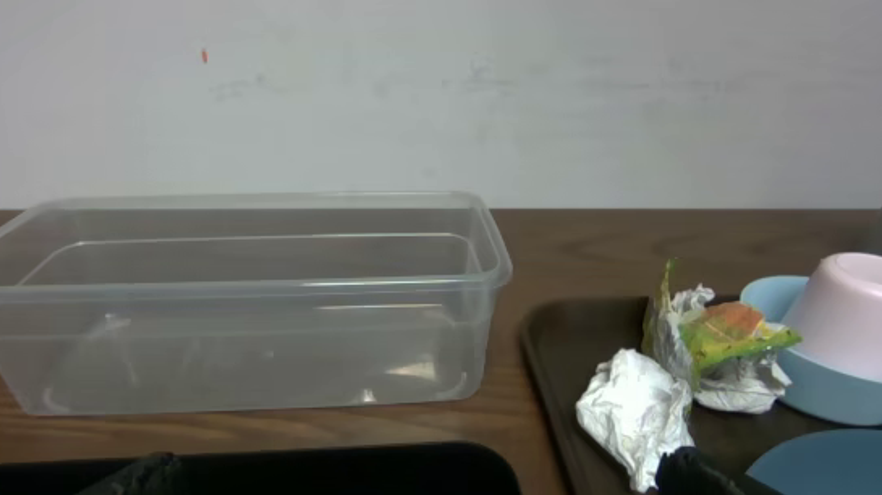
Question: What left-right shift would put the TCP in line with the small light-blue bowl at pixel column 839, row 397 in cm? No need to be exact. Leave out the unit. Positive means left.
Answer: -24

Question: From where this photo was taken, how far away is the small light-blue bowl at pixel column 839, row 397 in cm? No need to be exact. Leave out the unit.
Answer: 30

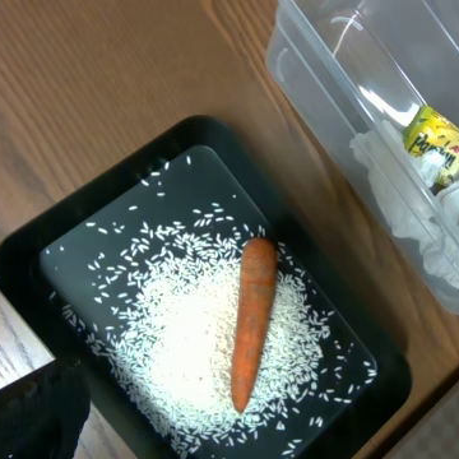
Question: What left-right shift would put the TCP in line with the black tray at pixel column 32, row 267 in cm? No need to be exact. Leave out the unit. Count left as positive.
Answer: 18

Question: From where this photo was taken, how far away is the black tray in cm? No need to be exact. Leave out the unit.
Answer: 30

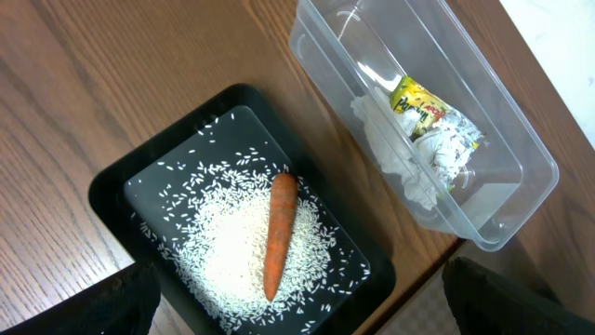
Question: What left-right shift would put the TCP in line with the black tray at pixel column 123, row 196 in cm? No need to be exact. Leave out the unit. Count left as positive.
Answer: 17

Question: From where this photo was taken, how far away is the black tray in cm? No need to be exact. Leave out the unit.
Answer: 30

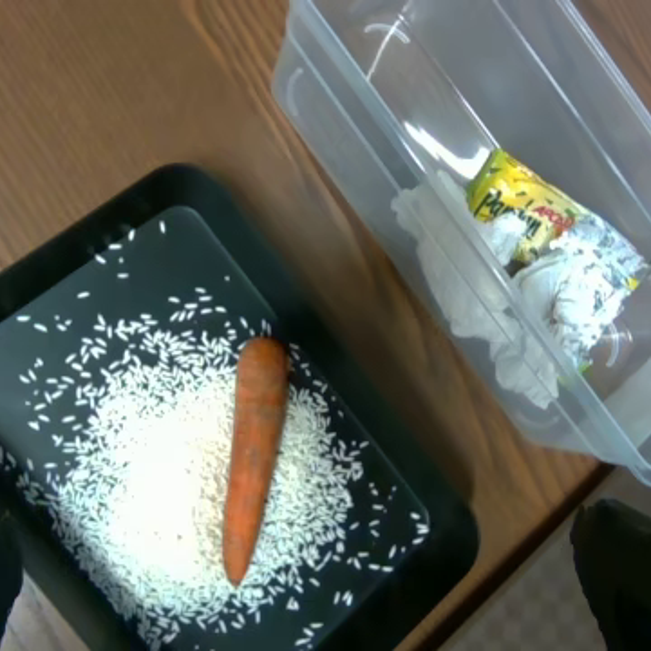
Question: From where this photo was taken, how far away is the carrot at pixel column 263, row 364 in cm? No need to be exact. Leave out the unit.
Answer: 31

